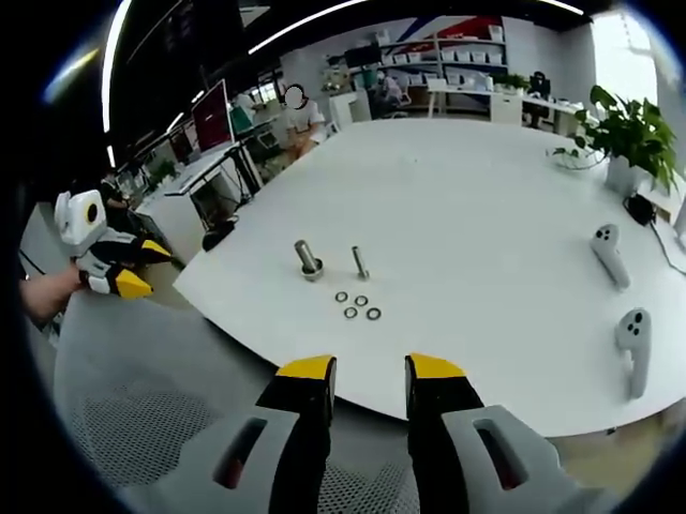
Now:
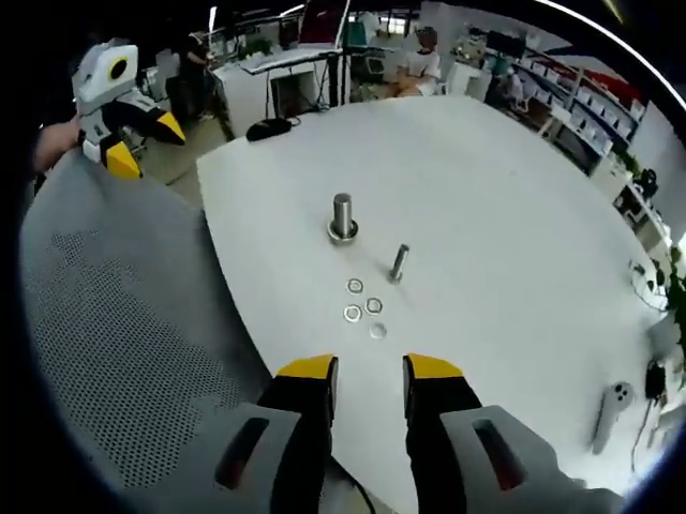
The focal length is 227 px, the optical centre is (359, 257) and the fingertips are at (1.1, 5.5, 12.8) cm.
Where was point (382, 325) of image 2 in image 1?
[375, 308]
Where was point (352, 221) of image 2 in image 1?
[315, 258]
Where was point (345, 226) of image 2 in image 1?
[312, 262]
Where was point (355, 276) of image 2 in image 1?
[338, 291]
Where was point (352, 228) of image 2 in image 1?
[317, 263]
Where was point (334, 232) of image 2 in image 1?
[306, 272]
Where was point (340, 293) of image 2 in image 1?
[334, 307]
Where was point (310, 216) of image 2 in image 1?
[282, 270]
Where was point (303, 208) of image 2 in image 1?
[274, 268]
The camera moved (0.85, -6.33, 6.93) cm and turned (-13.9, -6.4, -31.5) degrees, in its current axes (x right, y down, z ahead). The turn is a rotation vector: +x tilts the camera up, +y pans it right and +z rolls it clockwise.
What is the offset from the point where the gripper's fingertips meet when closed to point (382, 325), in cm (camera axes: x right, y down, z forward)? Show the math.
Same point in image 1: (375, 308)
Lens distortion: small
With the camera's turn undone = (375, 308) rotated by (13.9, 6.4, 31.5) degrees = (385, 262)
Shift in y = 262 - 325 = -63 px
Pixels from centre = 262 - 257 = 5 px
Depth = (focal length · move down - pixels from centre · move ahead) / shift = (227 · (-6.33) - 5 · 6.93) / (-63) = (-1436.91 - 34.65) / (-63) = -1471.56 / (-63) = 23.4 cm
Right of the camera ≈ 2.5 cm
Down from the camera ≈ 7.2 cm
From the fingertips = (right, down, depth) - fingertips = (2.5, 7.2, 23.4) - (1.1, 5.5, 12.8) = (1.4, 1.7, 10.6) cm
Would the fingertips close on that exact spot? no
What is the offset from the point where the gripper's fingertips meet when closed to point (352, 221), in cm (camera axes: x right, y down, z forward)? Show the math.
Same point in image 1: (315, 258)
Lens distortion: small
With the camera's turn undone = (315, 258) rotated by (13.9, 6.4, 31.5) degrees = (360, 188)
Shift in y = 188 - 221 = -33 px
Pixels from centre = 188 - 257 = -69 px
Depth = (focal length · move down - pixels from centre · move ahead) / shift = (227 · (-6.33) - (-69) · 6.93) / (-33) = (-1436.91 - (-478.17)) / (-33) = -958.74 / (-33) = 29.1 cm
Right of the camera = (x - centre x) · depth / focal length = (352 - 359) · 29.1 / 227 = -0.9 cm
Down from the camera = (y - centre y) · depth / focal length = (221 - 257) · 29.1 / 227 = -4.6 cm
From the fingertips = (right, down, depth) - fingertips = (-0.9, -4.6, 29.1) - (1.1, 5.5, 12.8) = (-2.0, -10.1, 16.3) cm
Would the fingertips close on that exact spot? no
